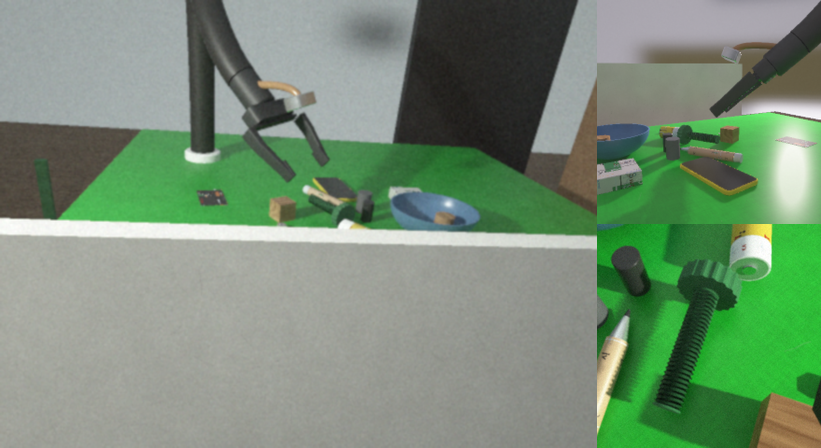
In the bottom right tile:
Q: What depth does the camera see the block located at [786, 425] at, in centimeters?
A: Looks like 16 cm.
Q: How far off is the bolt located at [695, 324] from whoever took this picture, in centimeters?
A: Looks like 18 cm.
Q: Guess how far the surface at [625, 295] is from the lens. [centimeters]
A: Maybe 23 cm.
Q: Please determine whether the surface at [665, 399] is closer to the camera than the battery located at [750, 250]. Answer yes or no.
A: yes
